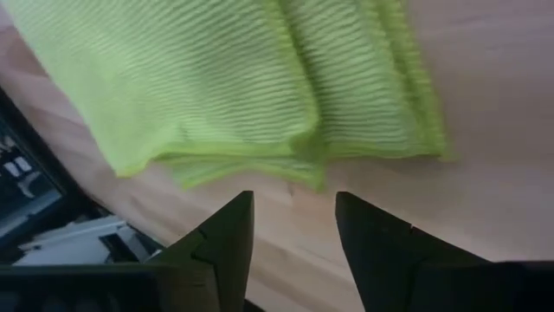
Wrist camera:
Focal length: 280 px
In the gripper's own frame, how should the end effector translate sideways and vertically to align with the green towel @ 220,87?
3.1 centimetres to the left and 4.2 centimetres up.
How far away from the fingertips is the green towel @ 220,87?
5.3 centimetres.
